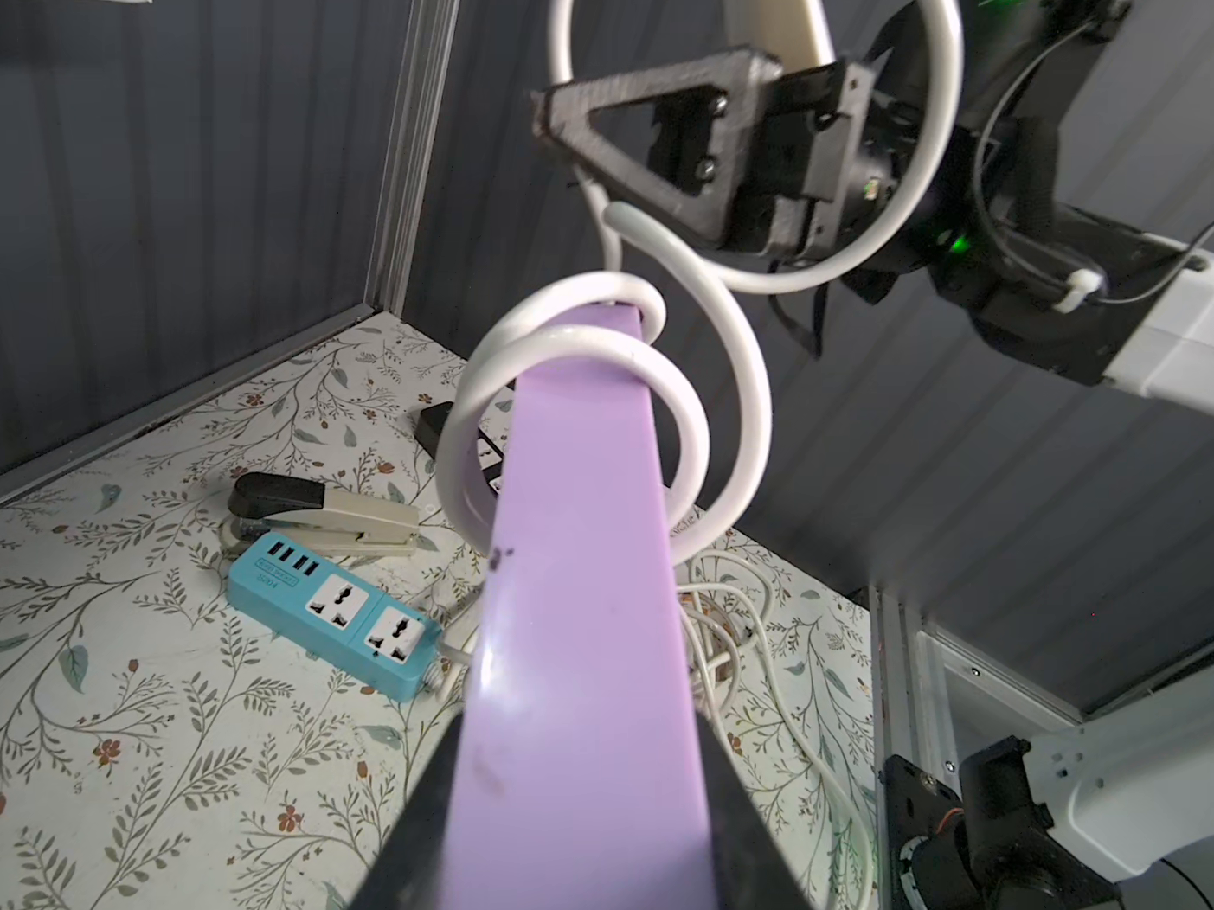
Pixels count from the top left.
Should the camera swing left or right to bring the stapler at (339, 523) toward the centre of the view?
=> Left.
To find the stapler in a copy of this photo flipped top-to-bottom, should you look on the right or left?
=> Left.
